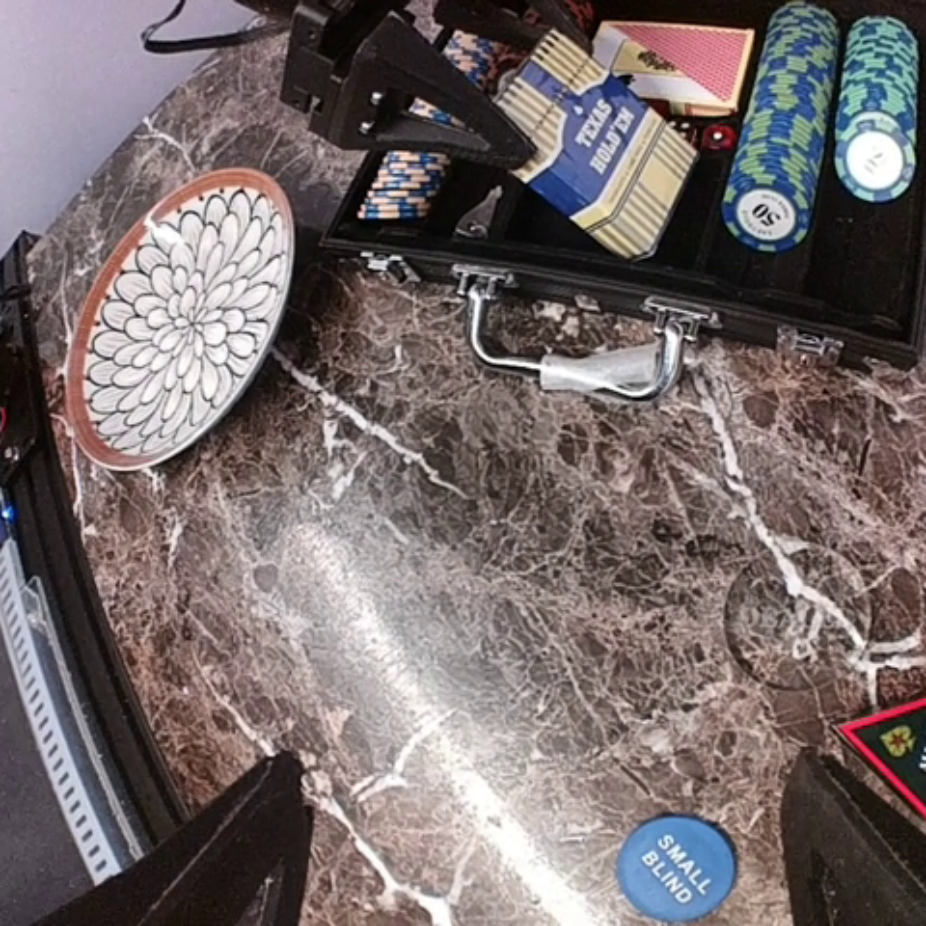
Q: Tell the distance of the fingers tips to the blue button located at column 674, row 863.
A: About 18.5cm
